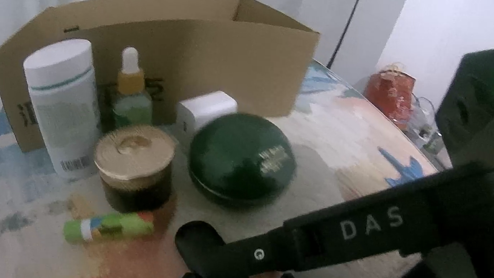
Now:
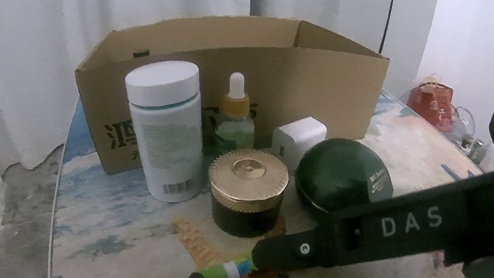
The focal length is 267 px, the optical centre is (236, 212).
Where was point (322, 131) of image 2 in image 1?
[230, 106]
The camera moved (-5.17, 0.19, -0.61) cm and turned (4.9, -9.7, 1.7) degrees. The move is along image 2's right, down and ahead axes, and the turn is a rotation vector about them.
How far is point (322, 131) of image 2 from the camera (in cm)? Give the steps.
In image 1: (230, 106)
Lens distortion: too large to triangulate
Estimated depth ~ 23.6 cm
